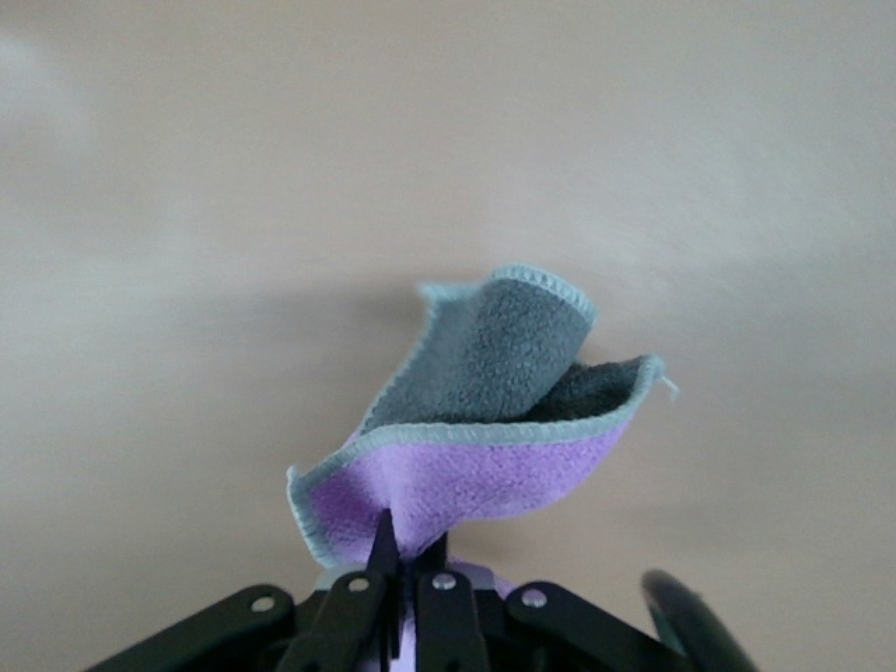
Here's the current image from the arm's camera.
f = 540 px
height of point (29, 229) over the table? Point (29, 229) is 0.000m above the table.
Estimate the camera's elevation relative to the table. The camera is 0.339m above the table.
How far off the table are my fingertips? The tool tip's height over the table is 0.187m.
